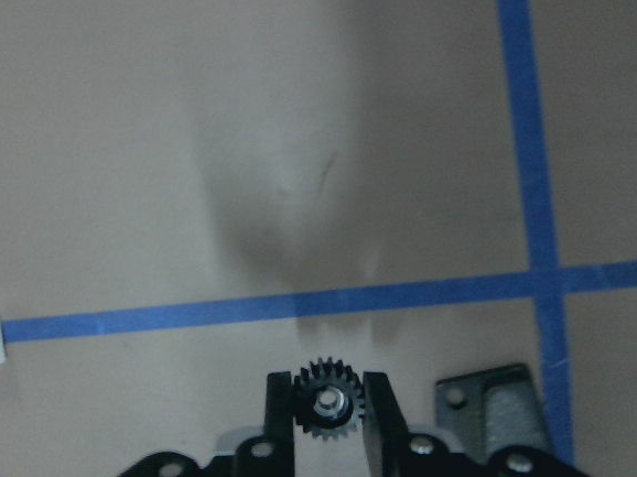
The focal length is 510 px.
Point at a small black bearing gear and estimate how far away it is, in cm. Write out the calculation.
Location: (330, 401)
Edge pixels: (324, 362), (332, 438)
Size in the image = √((332 - 324)² + (438 - 362)²) = 76 px
Actual size ≈ 2.2 cm
Distance = focal length · actual size / size in the image = 510 · 2.2 / 76 = 14.8 cm
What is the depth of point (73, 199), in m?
0.195
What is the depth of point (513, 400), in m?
0.181
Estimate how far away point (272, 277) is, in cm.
19.2
